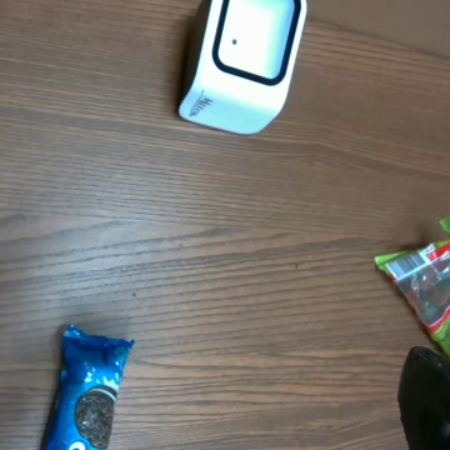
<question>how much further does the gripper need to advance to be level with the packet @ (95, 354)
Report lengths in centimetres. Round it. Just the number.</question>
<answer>17</answer>
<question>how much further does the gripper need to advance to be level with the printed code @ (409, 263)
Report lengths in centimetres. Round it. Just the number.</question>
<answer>30</answer>
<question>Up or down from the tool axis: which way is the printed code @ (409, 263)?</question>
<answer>down</answer>
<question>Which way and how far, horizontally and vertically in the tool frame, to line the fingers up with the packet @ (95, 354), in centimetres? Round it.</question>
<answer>left 6; down 15</answer>
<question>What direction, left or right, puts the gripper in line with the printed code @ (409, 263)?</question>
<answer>right</answer>
